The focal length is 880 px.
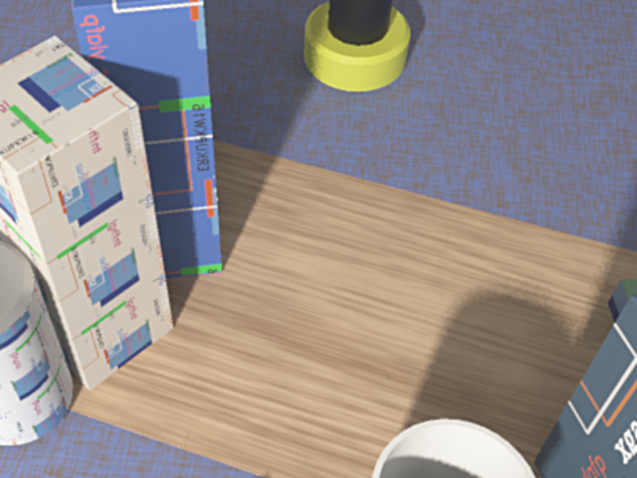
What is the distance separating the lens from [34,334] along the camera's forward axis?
452 mm

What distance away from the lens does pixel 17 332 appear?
1.427 ft

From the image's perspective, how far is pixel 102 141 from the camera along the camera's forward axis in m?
0.41

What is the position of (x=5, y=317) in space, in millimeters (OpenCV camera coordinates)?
(-154, 39, 426)

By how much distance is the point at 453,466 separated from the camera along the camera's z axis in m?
0.47

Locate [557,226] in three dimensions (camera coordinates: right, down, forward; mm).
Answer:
(168, -9, 636)

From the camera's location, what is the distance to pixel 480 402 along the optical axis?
54.7 cm

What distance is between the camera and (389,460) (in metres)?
0.44

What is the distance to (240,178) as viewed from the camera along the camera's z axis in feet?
2.13

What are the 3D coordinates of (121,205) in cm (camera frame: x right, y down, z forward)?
(-10.1, -1.7, 44.8)

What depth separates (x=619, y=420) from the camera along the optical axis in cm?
42.2

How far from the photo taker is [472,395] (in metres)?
0.55
